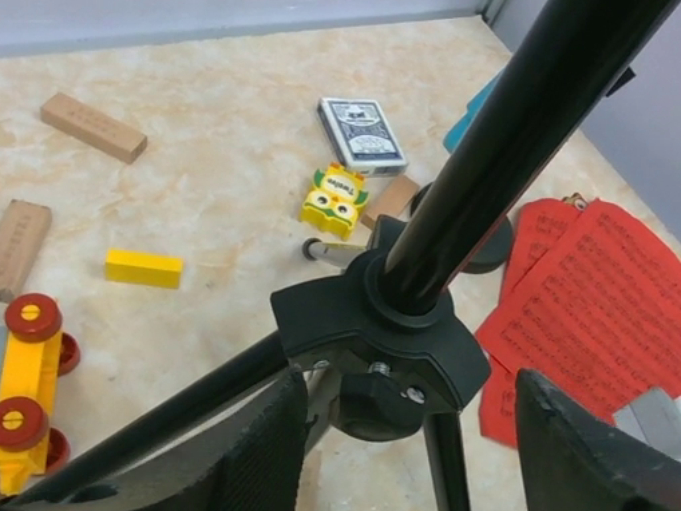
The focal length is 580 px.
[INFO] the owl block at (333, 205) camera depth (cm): 51.1
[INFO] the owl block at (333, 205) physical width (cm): 4.8
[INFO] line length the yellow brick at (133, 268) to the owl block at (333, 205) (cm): 17.7
